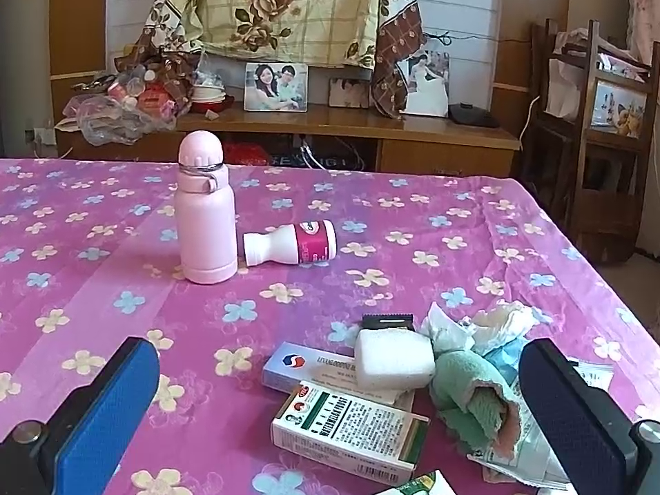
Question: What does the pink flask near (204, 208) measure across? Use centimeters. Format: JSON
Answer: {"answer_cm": 6.5}

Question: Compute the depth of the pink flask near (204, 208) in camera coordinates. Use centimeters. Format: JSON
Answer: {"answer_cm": 43.0}

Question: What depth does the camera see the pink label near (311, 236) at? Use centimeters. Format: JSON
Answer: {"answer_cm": 50.0}

